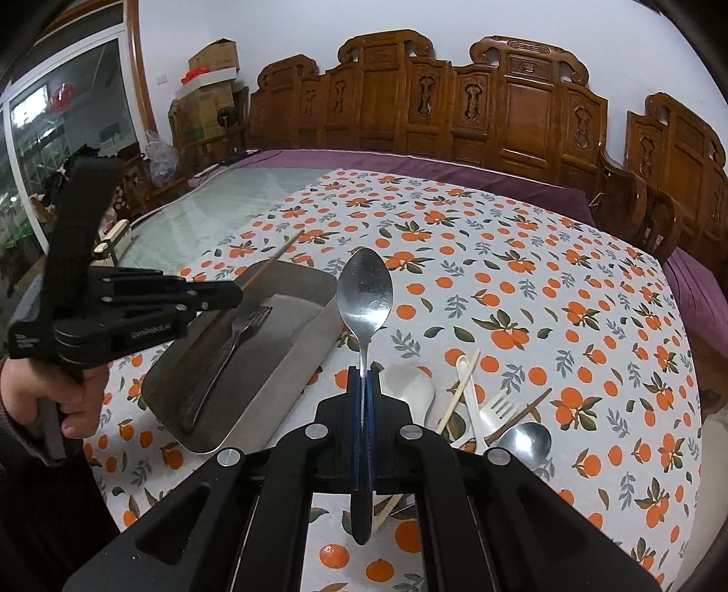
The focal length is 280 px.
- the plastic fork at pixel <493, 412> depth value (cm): 21.0
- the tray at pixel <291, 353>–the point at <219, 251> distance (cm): 33.4
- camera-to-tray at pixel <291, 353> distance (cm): 21.2
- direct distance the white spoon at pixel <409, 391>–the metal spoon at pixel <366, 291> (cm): 12.5
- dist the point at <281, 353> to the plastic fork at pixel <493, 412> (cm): 21.0
